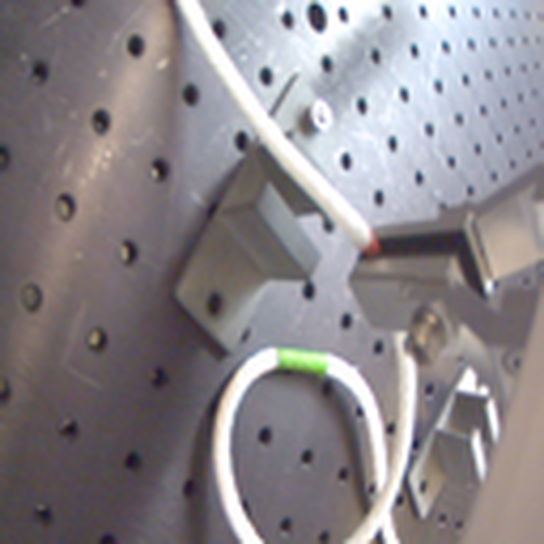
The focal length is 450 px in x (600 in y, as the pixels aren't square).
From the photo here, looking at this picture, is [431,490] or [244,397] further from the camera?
[431,490]

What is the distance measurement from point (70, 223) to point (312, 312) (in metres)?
0.102

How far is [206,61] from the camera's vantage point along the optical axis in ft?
0.517

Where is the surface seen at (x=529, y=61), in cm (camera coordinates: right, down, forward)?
(21.6, -13.7, 32.4)

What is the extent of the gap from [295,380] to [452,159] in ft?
0.477

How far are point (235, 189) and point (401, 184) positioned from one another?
0.331 ft

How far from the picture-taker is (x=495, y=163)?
11.05 inches

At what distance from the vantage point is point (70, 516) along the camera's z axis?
5.19 inches

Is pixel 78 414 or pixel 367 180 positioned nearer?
pixel 78 414

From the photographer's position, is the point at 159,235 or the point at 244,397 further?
the point at 244,397

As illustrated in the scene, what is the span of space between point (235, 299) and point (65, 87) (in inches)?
3.25

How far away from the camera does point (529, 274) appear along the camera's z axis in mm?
315

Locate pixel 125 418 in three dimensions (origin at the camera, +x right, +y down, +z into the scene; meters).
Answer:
(-0.051, 0.037, 0.143)

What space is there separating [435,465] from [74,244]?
21.1 cm

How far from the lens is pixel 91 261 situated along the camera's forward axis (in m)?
0.136

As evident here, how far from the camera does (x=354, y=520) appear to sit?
20.7 cm

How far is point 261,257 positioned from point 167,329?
0.127 ft

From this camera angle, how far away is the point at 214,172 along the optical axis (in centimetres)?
16.1

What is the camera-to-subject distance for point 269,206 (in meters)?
0.141

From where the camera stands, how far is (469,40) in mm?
265

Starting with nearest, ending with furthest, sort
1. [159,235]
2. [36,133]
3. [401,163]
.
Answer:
[36,133] → [159,235] → [401,163]

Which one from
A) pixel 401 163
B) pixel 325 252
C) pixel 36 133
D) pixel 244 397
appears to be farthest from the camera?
pixel 401 163

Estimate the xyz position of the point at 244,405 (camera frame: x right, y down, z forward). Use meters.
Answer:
(-0.012, 0.038, 0.171)
